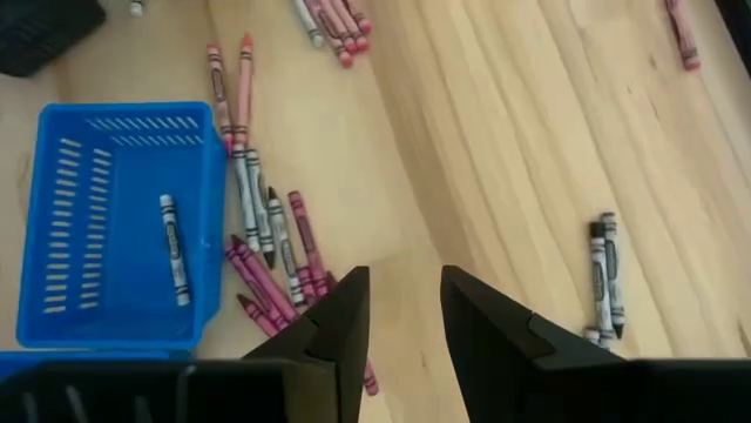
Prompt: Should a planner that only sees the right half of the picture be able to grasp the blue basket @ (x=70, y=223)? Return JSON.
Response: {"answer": "no"}

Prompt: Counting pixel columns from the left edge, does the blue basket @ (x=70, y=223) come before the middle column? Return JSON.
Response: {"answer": "yes"}

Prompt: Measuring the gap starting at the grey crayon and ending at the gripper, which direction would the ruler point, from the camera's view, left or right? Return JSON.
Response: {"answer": "right"}

